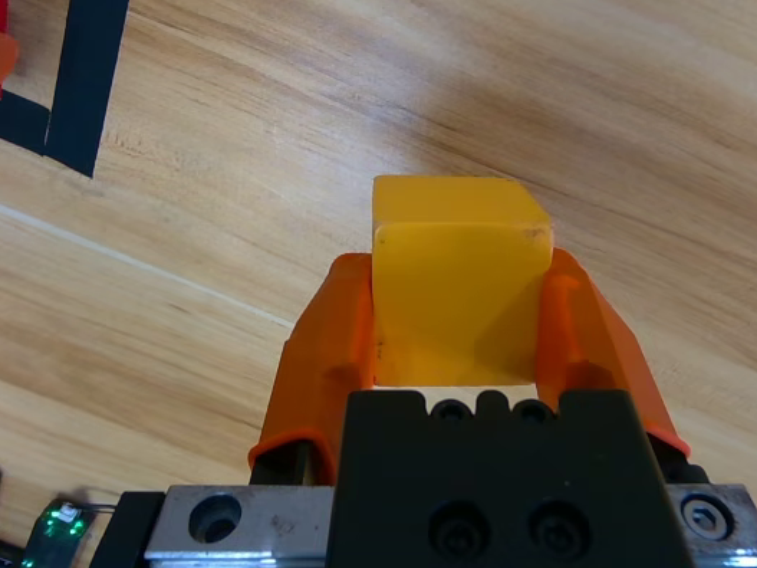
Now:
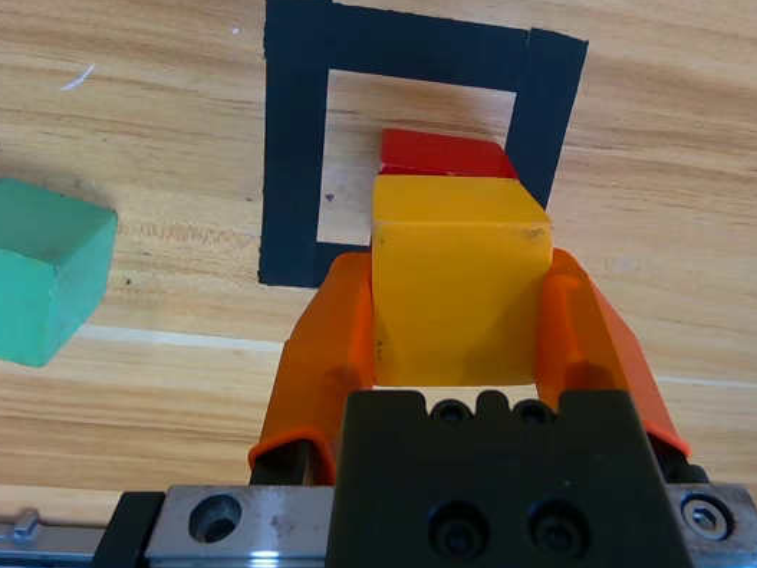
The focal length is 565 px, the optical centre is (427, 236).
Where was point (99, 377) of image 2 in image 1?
out of view
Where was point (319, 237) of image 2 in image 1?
out of view
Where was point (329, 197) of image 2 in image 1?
out of view
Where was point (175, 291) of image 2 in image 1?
out of view
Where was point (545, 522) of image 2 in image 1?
on the gripper
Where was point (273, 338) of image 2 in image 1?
out of view
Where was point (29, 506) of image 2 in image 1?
out of view
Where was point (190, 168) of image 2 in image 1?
out of view
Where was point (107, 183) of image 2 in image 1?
out of view
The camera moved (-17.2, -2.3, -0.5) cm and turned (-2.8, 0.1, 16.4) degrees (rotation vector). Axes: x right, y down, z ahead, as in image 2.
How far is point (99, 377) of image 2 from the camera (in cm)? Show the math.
Match in image 1: out of view, so can't triangulate
Depth ≈ 22.9 cm
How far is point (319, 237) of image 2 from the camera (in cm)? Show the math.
Match in image 1: out of view, so can't triangulate
Depth ≈ 20.7 cm
